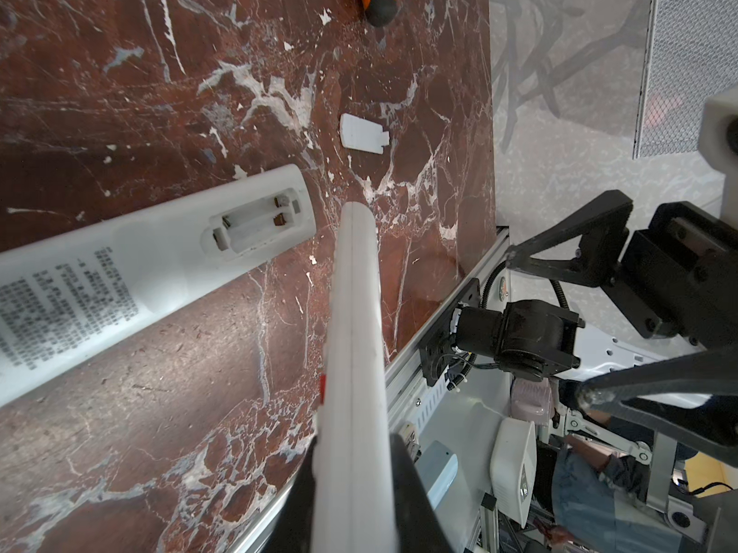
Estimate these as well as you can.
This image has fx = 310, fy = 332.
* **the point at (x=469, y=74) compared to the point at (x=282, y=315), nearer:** The point at (x=282, y=315)
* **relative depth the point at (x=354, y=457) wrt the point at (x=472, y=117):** -42 centimetres
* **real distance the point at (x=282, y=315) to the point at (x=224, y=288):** 5 centimetres
